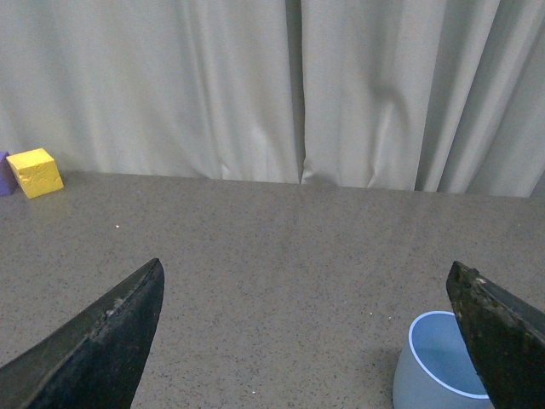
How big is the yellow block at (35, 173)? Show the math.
True size ≈ 8.3 cm
Edge pixels: (28, 151), (43, 194)
Size in pixels = sqrt((43 - 28)^2 + (194 - 151)^2) = 46 px
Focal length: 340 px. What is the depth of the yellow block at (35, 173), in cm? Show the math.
Distance = focal length * true size / size in pixels = 340 * 8.3 / 46 = 61.3 cm
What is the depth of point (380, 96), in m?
0.597
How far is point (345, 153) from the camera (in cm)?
65.9
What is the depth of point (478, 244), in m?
0.569
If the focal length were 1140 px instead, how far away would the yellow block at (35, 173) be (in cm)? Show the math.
Distance = focal length * true size / size in pixels = 1140 * 8.3 / 46 = 205.7 cm
